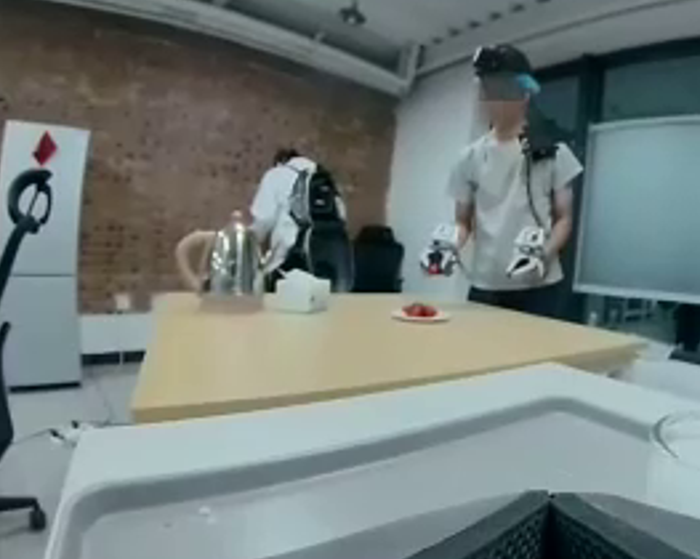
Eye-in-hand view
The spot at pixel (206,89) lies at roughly 321.3 centimetres from the camera.
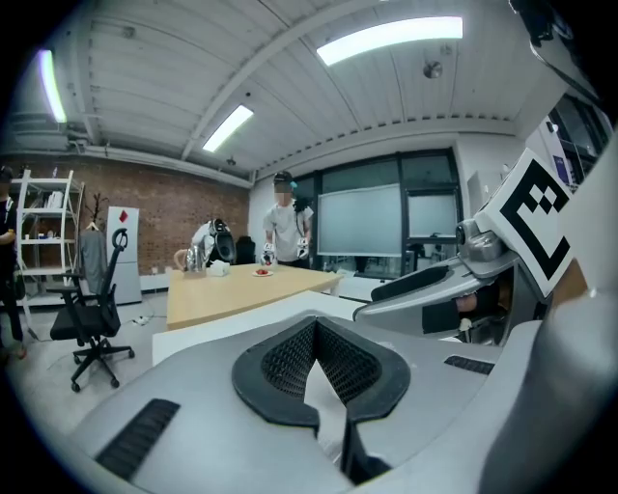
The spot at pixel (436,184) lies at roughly 179.6 centimetres from the camera.
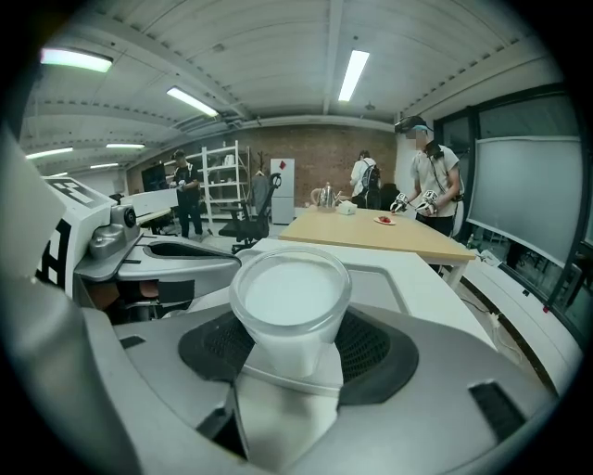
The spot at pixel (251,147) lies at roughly 321.1 centimetres from the camera.
